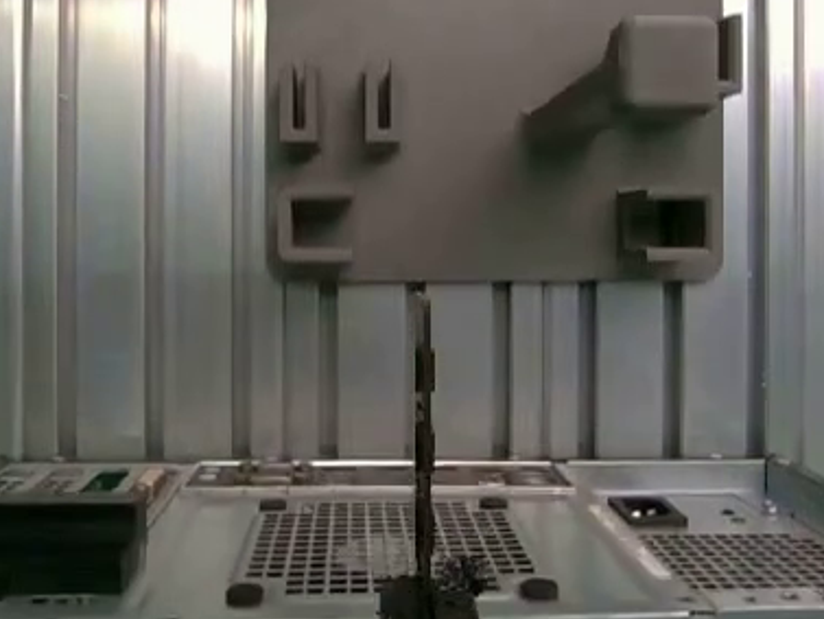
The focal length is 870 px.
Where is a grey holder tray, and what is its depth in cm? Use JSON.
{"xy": [501, 44], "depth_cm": 38.9}
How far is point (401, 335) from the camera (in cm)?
39.5
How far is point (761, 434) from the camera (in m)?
0.400
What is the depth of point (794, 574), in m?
0.287
